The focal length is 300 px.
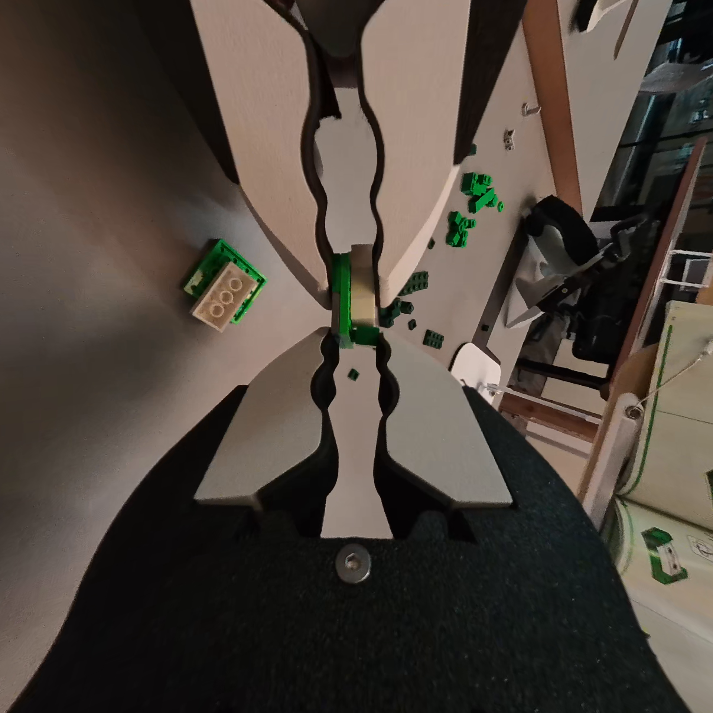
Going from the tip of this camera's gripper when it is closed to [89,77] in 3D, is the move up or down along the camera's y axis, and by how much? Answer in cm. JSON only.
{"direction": "up", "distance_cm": 9.6}

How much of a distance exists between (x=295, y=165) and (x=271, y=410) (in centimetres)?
7.4

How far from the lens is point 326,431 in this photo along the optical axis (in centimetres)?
7.8

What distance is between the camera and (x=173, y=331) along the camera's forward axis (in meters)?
0.153

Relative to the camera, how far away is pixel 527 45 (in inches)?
12.01

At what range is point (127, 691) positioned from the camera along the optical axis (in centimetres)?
3.7

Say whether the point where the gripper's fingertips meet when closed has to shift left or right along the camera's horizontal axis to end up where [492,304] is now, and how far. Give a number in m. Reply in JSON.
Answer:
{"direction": "right", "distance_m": 0.183}

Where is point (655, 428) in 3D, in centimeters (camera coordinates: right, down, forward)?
(26.0, 6.3, 26.0)

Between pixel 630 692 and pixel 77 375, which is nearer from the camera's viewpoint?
pixel 630 692

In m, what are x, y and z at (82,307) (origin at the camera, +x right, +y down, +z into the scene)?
(-0.116, -0.021, 0.127)

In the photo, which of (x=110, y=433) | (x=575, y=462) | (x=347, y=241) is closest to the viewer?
(x=110, y=433)

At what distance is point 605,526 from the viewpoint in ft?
0.919

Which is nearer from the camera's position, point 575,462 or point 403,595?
point 403,595

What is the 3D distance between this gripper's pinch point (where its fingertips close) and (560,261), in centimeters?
39.7

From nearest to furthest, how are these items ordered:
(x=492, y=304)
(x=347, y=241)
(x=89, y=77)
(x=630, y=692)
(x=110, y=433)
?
(x=630, y=692), (x=89, y=77), (x=110, y=433), (x=347, y=241), (x=492, y=304)

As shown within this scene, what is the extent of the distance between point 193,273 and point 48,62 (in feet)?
0.265

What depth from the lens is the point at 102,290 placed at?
0.130 m

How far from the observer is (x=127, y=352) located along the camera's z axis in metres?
0.141

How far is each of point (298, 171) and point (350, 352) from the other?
16.0cm

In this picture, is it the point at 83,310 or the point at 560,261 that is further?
the point at 560,261

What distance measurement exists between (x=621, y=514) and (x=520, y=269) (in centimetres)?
31.9

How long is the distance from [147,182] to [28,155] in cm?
3.5

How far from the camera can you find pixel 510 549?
55mm

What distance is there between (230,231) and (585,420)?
2489 mm

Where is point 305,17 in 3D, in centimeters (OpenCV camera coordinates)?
(-1.5, -10.1, 8.9)

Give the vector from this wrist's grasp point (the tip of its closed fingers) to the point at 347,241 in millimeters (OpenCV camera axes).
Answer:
(-7, -72, 70)

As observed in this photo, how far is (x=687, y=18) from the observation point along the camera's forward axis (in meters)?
1.823
